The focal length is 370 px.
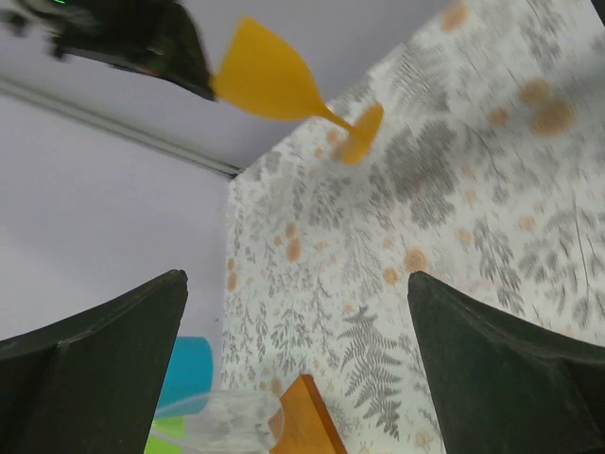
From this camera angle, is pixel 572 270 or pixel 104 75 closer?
pixel 572 270

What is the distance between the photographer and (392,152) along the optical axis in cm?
51.3

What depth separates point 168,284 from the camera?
131 millimetres

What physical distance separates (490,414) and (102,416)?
0.093m

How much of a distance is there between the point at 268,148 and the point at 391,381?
1.931ft

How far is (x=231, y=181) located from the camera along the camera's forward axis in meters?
0.924

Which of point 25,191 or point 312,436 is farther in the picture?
point 25,191

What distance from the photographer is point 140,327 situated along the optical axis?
4.25 inches

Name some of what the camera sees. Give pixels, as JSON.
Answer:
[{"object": "clear glass", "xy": [222, 421]}, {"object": "blue glass", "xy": [184, 369]}, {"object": "orange glass", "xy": [269, 80]}]

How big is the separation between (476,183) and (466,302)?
1.121ft

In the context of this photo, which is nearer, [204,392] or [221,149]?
[204,392]

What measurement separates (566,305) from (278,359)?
415mm

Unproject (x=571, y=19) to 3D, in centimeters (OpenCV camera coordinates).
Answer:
(27.2, -21.6, 37.1)

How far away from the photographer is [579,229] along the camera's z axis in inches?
12.74

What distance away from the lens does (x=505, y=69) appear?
41.3 cm

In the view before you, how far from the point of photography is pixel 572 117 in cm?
34.9

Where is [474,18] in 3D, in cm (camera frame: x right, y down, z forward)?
(21.5, -27.1, 46.2)

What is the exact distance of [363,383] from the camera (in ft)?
1.504
